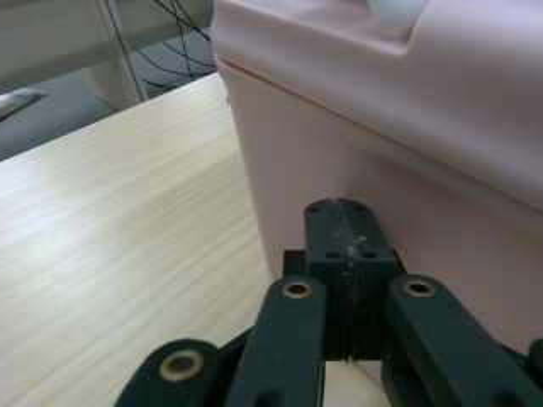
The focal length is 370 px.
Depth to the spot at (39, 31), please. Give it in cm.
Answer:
123.2 cm
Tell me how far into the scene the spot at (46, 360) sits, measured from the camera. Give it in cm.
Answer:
18.8 cm
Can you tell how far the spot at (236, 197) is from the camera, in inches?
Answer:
10.4 in
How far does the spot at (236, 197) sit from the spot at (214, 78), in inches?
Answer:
8.4 in
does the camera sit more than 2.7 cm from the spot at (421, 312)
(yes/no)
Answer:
yes
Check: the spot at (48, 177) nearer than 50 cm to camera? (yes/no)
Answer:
yes
